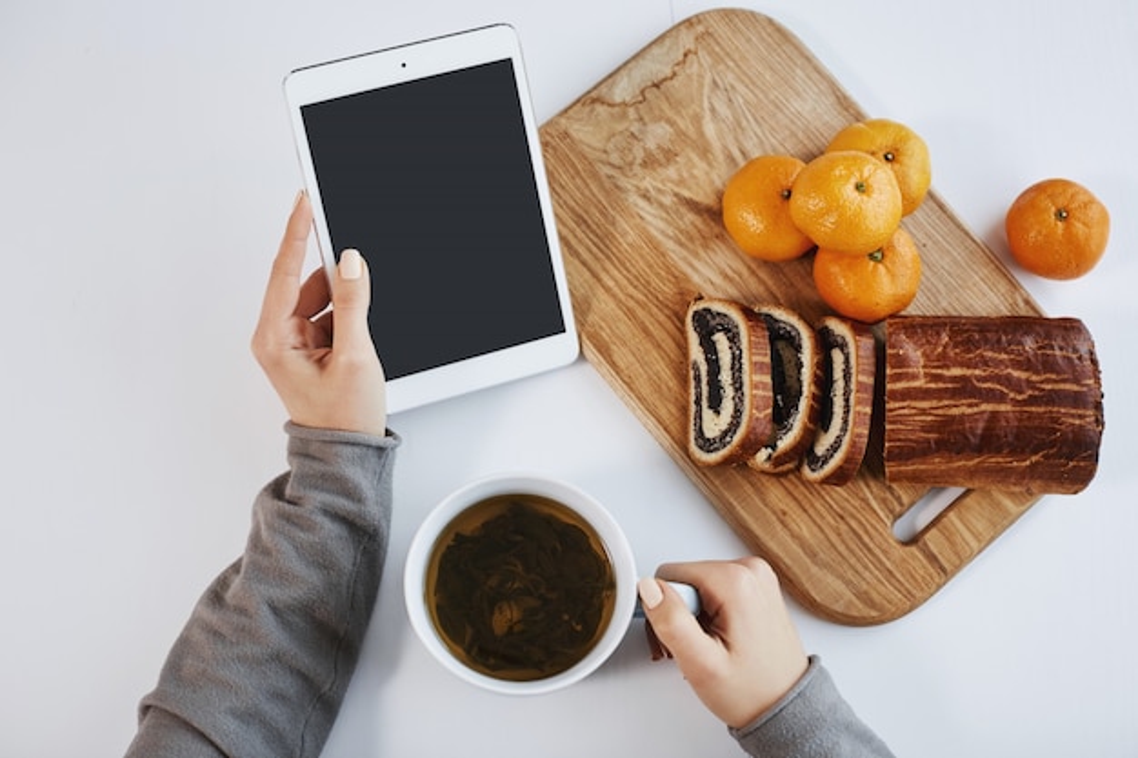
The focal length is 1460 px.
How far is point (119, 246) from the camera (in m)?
0.914
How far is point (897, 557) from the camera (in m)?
0.881
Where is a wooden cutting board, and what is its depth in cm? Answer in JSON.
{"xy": [684, 251], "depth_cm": 90.4}
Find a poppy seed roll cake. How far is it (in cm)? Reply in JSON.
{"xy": [991, 402], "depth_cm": 85.1}
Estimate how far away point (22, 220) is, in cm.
91.6
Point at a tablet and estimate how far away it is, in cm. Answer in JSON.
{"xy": [439, 208], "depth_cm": 86.0}
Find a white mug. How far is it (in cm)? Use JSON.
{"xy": [568, 500], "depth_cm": 78.5}
